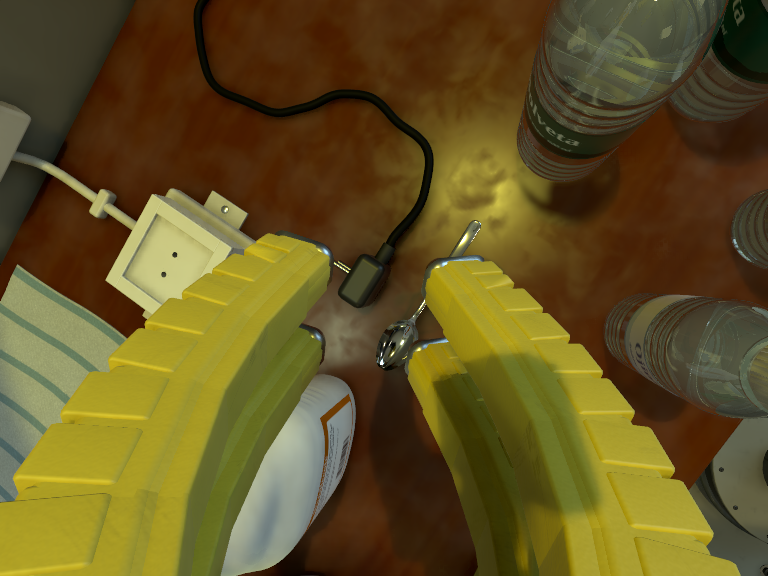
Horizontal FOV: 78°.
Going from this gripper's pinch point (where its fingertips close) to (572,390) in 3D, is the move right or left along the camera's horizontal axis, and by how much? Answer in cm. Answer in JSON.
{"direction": "right", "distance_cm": 4.1}

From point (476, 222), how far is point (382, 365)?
0.14m

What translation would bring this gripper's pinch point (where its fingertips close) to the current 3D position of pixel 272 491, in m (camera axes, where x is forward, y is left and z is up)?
(0.112, 0.057, -0.102)

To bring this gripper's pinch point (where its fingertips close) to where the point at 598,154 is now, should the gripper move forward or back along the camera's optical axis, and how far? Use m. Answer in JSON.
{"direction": "forward", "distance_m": 0.130}

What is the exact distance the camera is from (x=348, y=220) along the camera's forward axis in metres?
0.40

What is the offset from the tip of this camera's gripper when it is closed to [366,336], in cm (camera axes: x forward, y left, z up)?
(24.7, 1.1, -3.1)

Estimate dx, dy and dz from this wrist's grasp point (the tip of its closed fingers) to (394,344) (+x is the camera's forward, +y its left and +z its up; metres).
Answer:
(0.240, -0.012, -0.037)

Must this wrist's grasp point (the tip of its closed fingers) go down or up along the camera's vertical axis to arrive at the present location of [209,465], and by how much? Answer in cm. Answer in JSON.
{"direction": "down", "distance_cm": 2.0}

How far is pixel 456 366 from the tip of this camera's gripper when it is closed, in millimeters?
30

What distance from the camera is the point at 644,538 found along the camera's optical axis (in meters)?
0.07

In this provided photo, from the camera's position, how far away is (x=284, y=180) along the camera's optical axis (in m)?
0.41

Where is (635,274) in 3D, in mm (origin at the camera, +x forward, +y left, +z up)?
(352, -186, 10)

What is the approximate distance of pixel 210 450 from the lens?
75 mm

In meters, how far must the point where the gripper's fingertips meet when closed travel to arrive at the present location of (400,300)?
0.24

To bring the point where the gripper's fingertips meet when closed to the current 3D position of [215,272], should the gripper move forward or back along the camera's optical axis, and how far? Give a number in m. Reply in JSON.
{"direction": "back", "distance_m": 0.033}

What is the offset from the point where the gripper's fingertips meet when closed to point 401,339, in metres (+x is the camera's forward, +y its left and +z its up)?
(0.239, -0.018, -0.033)

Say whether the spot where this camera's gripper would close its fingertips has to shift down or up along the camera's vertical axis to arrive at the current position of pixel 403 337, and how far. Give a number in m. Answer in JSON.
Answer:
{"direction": "down", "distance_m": 0.031}

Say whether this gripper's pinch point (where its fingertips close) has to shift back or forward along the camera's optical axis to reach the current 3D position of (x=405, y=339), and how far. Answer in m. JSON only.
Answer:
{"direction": "forward", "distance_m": 0.238}
